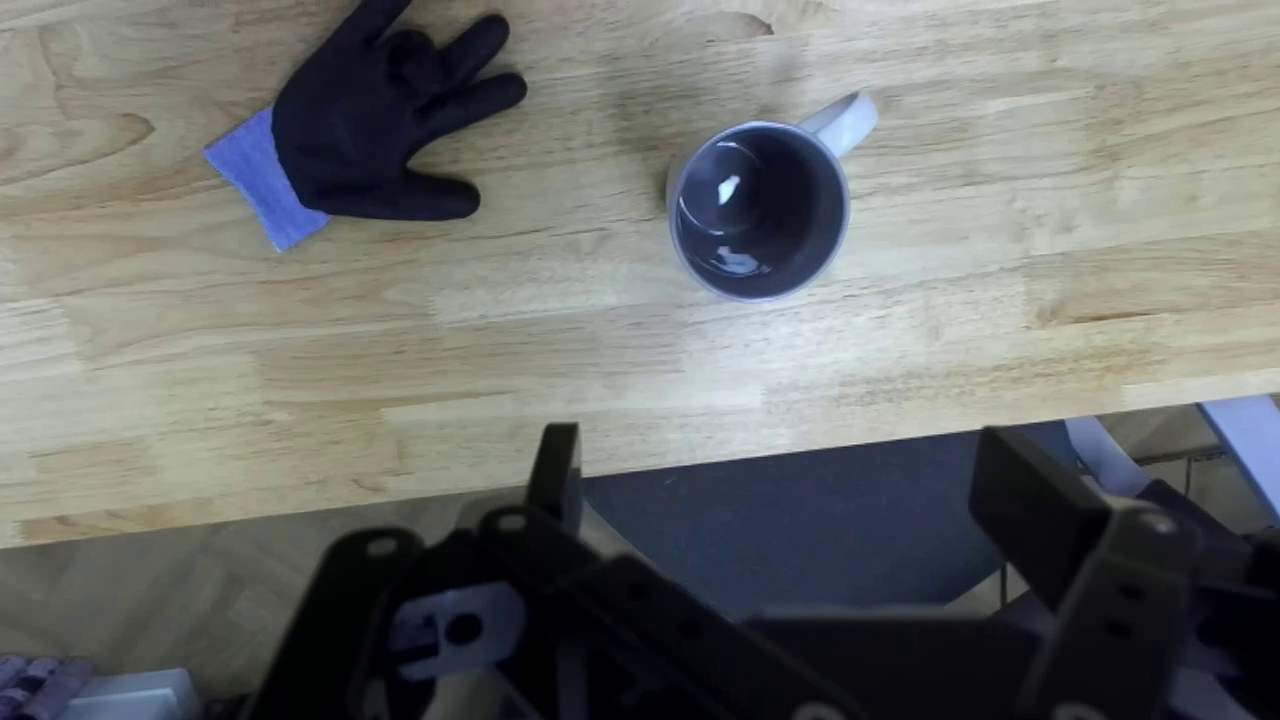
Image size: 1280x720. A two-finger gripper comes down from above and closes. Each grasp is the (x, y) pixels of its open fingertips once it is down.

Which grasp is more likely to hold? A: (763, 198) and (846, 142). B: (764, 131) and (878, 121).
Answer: A

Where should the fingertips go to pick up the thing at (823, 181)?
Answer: [[671, 129], [708, 305]]

